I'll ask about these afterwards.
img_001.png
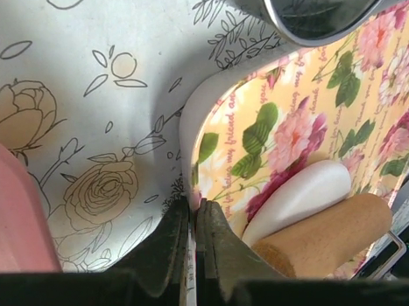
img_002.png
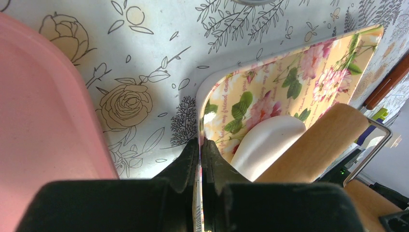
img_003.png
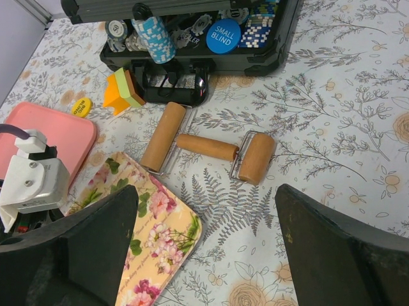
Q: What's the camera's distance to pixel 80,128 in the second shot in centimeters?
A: about 9.7 cm
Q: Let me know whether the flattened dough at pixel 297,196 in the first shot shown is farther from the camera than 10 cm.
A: yes
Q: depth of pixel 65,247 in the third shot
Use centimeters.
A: about 7.5 cm
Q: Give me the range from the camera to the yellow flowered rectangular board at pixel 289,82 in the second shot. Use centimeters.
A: about 17.6 cm
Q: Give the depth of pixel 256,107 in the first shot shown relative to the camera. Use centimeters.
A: about 14.6 cm
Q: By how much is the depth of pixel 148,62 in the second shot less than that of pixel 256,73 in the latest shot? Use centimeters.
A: 28.9 cm
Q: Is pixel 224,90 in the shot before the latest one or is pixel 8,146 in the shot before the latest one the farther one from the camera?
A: pixel 224,90 in the shot before the latest one
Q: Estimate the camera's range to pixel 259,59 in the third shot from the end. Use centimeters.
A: about 13.2 cm
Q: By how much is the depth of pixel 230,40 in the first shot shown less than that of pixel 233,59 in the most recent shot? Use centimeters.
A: 25.4 cm
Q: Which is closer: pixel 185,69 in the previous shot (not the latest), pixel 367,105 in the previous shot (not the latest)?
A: pixel 185,69 in the previous shot (not the latest)
